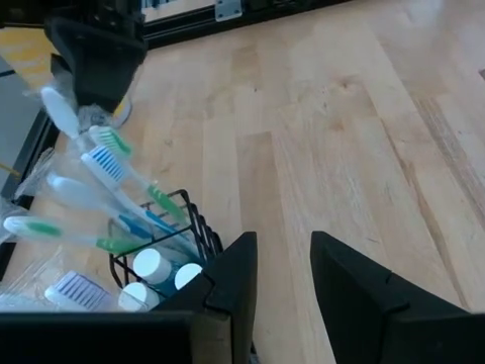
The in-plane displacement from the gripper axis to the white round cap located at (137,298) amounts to 3 in left and 4 in down.
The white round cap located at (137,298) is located 6 in from the end effector's fingertips.
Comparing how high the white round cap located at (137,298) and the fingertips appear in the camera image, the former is lower.
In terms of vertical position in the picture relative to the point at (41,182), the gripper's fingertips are further down.
